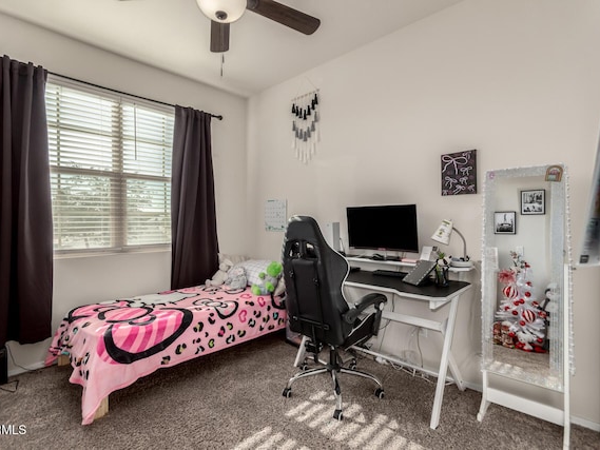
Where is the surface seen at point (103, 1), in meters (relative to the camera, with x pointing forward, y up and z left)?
(2.32, 1.62, 1.42)

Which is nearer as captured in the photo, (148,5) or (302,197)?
(148,5)

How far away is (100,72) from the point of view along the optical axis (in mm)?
2974

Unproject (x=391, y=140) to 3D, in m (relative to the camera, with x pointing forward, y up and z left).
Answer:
(2.87, 0.73, -0.79)

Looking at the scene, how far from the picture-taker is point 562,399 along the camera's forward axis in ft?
6.84

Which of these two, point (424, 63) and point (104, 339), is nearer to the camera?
point (104, 339)

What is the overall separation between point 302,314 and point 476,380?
1373 millimetres

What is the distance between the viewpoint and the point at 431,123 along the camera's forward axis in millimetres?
2642

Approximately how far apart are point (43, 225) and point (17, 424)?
1.41 metres

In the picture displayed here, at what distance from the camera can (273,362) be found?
2.83 meters

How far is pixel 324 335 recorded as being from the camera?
7.12ft

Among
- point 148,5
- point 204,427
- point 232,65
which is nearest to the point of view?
point 204,427

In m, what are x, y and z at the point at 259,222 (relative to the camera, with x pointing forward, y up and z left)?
(4.09, 0.03, 0.51)

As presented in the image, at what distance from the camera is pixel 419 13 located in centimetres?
258

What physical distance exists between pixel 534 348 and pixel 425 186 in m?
1.31

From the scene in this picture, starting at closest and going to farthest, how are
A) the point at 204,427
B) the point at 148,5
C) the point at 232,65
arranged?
the point at 204,427 → the point at 148,5 → the point at 232,65

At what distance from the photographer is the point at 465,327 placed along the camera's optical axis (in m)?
2.50

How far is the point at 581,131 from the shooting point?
2.02m

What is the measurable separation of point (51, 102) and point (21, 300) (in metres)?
1.64

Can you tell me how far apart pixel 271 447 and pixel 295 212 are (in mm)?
2311

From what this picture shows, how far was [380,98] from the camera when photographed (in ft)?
9.65

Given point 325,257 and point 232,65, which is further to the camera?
point 232,65

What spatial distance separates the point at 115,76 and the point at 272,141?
67.4 inches
